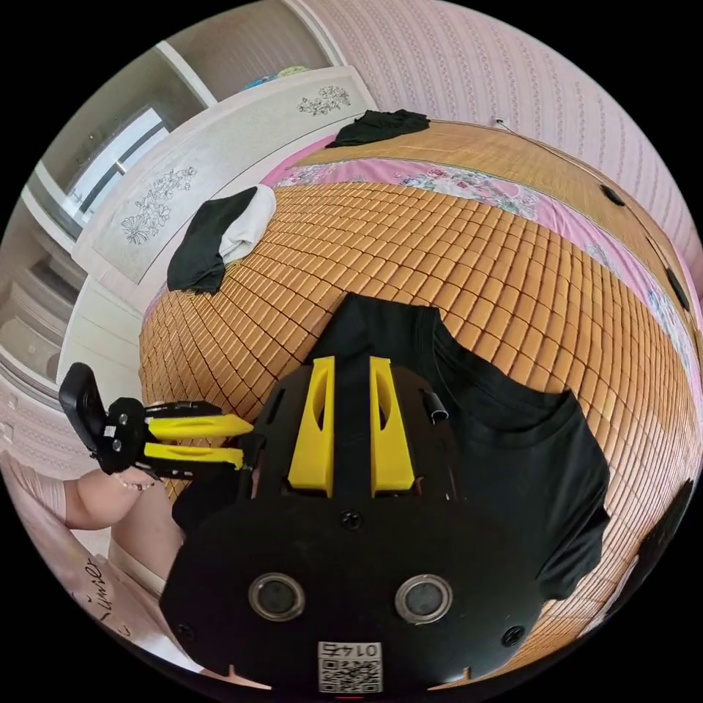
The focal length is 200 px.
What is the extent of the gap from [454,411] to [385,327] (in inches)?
4.35

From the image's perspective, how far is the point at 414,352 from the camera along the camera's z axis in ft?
0.65

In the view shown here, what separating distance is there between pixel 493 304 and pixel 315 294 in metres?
0.23

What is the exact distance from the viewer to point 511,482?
0.421 feet

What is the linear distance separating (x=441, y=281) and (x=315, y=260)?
0.19m

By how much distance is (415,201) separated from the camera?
30.1 centimetres

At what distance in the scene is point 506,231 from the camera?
0.724 feet

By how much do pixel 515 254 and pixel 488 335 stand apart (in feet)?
0.48

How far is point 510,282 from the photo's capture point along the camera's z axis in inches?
7.65

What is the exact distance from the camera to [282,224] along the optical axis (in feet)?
1.30

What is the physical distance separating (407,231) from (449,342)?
199 millimetres

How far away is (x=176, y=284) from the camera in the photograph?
37.6 cm

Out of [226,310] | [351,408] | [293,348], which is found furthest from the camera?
[226,310]

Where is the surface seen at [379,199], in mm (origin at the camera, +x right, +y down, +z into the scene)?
(50, -311, 327)

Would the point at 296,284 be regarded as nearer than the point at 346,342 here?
No

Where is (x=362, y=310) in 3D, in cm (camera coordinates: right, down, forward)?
(1.0, -5.7, 23.2)

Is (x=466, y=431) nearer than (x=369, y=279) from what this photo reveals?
Yes

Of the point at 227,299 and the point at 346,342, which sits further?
the point at 227,299

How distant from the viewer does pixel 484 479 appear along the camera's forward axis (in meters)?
0.14

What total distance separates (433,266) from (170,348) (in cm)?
55.8

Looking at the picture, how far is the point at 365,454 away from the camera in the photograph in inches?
7.04

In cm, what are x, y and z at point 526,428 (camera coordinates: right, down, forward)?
(15.8, 6.3, 14.0)

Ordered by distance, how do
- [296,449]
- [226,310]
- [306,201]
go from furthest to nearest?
[306,201] → [226,310] → [296,449]
